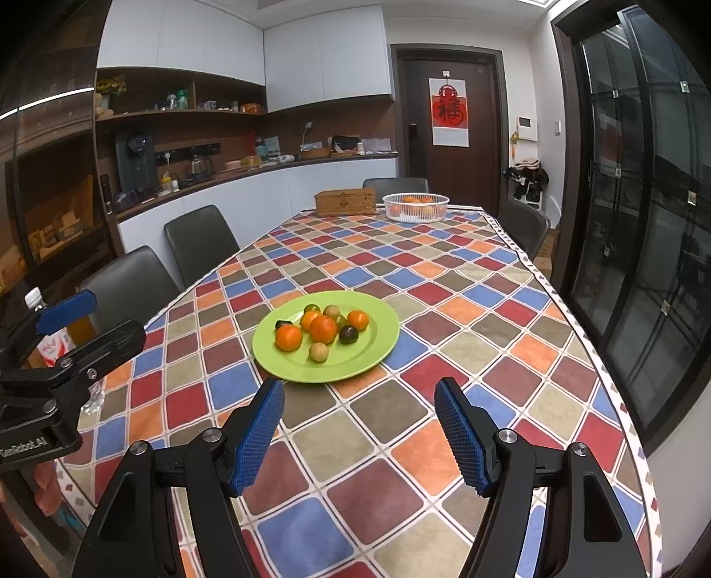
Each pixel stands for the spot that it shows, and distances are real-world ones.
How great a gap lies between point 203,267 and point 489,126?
252.4cm

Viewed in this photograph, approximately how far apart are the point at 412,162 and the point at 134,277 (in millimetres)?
2329

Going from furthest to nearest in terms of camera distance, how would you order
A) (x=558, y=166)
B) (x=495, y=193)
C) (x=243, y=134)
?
(x=495, y=193), (x=243, y=134), (x=558, y=166)

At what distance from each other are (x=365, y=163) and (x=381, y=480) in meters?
2.13

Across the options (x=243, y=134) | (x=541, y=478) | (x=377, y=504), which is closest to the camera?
(x=541, y=478)

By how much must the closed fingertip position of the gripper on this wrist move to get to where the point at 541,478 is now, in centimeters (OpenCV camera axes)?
(5.7, 1.8, -6.9)

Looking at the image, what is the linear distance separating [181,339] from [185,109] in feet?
5.22

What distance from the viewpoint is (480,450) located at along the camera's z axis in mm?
72

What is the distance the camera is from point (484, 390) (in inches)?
11.93

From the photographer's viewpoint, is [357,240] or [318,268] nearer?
[318,268]

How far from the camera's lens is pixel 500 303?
466 millimetres

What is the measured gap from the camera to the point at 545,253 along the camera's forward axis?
5.780 ft

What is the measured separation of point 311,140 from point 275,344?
2.33 metres

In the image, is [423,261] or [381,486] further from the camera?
[423,261]

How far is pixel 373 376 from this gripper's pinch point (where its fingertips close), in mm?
220

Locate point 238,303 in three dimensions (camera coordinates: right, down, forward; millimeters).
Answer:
(-256, -7, 540)

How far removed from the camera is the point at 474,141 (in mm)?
2010

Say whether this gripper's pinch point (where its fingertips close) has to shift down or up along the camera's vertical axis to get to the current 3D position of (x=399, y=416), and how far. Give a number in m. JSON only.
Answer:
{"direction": "down", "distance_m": 0.086}

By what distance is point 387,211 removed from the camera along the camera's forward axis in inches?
40.18

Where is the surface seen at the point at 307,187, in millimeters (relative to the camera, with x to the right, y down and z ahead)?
(-431, -984, 2089)

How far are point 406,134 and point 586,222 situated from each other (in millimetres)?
1660

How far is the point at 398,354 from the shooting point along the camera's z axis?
14.79 inches

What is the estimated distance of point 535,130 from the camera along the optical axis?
1.63 meters

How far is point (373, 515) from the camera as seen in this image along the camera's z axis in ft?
0.63

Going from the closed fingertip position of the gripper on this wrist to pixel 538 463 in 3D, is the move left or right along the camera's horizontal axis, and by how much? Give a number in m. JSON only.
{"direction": "right", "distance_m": 0.057}

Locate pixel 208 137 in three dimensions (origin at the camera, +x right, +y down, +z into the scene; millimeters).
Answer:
(-1147, -1284, 1552)

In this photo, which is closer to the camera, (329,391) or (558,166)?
(329,391)
